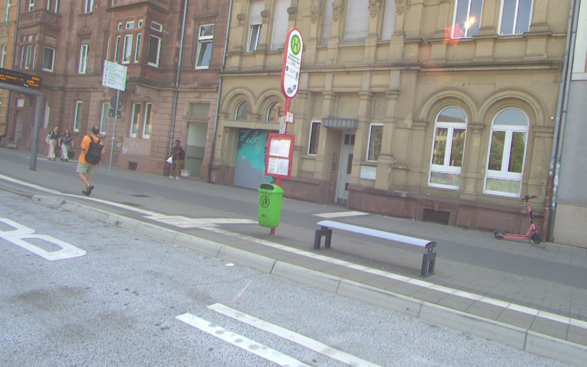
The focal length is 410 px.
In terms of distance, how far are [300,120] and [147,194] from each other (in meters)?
5.88

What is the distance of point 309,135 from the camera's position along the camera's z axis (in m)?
15.6

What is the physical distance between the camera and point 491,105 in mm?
11683

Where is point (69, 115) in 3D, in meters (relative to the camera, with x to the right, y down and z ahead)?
(-13.88, -4.08, 26.78)

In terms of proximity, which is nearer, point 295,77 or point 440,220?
point 295,77

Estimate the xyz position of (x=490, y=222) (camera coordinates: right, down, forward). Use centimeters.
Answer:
(578, 110, 1140)

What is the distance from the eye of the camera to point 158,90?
2078 centimetres

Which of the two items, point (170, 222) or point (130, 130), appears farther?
point (130, 130)

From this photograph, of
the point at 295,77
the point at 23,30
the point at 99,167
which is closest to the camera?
the point at 295,77

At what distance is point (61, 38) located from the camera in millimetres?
27279

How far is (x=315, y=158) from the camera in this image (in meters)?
15.0

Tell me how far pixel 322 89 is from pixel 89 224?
972cm

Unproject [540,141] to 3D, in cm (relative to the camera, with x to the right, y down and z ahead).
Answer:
(697, -113, 1083)

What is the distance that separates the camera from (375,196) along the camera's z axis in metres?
13.4

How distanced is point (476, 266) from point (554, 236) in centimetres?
539

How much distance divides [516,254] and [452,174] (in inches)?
187

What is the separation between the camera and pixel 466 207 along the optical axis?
11.9 metres

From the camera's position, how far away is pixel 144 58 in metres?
20.1

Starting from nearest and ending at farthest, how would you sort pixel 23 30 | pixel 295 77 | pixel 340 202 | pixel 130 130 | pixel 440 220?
1. pixel 295 77
2. pixel 440 220
3. pixel 340 202
4. pixel 130 130
5. pixel 23 30

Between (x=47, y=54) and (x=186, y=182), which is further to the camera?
(x=47, y=54)

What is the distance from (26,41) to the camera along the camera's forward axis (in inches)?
1094

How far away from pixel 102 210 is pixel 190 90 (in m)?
12.6

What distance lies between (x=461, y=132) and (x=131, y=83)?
15221mm
